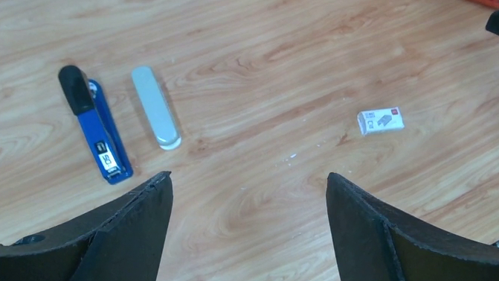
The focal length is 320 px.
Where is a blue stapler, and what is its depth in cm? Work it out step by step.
Position in the image: (82, 90)
Endpoints: (71, 66), (123, 179)
Span in pixels = √((123 - 71)² + (179 - 66)²) = 124 px
Physical span ≈ 15.0 cm
Distance = focal length · physical span / span in pixels = 320 · 15.0 / 124 = 38.7 cm
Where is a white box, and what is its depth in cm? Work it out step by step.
Position in the image: (383, 120)
Endpoints: (359, 123), (401, 117)
Span in pixels = √((401 - 359)² + (123 - 117)²) = 42 px
Physical span ≈ 5.8 cm
Distance = focal length · physical span / span in pixels = 320 · 5.8 / 42 = 44.2 cm
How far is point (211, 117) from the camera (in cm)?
44.2
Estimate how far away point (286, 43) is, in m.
0.486
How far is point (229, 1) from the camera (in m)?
0.504
